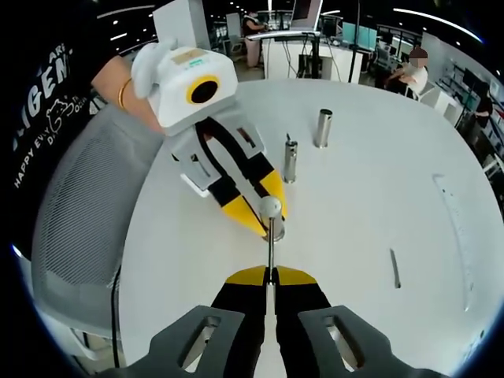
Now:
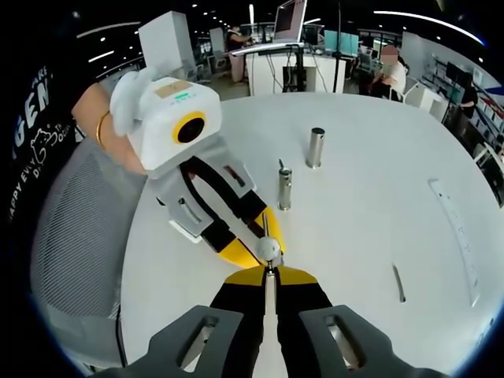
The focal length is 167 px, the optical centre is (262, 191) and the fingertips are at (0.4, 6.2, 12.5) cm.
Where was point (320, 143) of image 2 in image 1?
[328, 124]
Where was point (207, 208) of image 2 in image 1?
[217, 165]
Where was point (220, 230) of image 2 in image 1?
[227, 186]
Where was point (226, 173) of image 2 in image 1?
[239, 135]
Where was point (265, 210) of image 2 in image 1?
[272, 173]
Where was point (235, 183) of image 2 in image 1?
[246, 144]
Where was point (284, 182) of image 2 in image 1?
[290, 153]
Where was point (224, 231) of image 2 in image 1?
[230, 187]
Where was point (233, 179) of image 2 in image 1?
[245, 141]
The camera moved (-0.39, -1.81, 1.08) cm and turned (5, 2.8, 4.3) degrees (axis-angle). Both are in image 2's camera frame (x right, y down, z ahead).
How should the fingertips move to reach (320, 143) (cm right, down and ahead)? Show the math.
In image 1: (328, 124)
Lens distortion: too large to triangulate
Depth by eye ≈ 22.1 cm
Right of the camera ≈ 8.3 cm
Down from the camera ≈ -6.9 cm
Offset = (right, down, depth) - fingertips = (8.3, -6.9, 22.1) - (0.4, 6.2, 12.5) = (7.9, -13.1, 9.6) cm
Between the fingers? no
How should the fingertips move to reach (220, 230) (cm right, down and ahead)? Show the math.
In image 1: (227, 186)
Lens distortion: too large to triangulate
Depth by eye ≈ 13.1 cm
Right of the camera ≈ -3.4 cm
Down from the camera ≈ 3.2 cm
Offset = (right, down, depth) - fingertips = (-3.4, 3.2, 13.1) - (0.4, 6.2, 12.5) = (-3.8, -3.0, 0.6) cm
Between the fingers? no
